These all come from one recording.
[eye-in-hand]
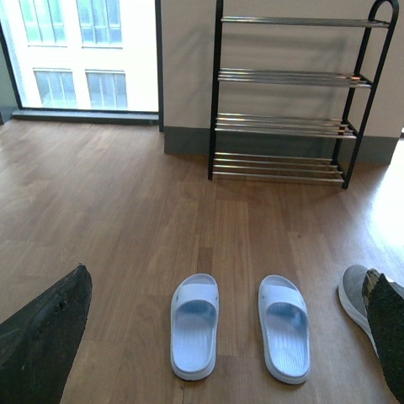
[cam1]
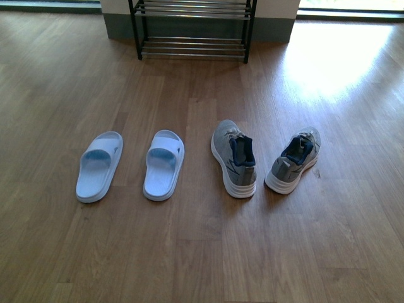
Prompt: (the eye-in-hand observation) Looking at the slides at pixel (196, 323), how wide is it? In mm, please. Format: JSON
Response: {"estimate_mm": 91}

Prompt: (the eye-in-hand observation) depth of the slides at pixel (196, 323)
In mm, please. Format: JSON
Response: {"estimate_mm": 671}

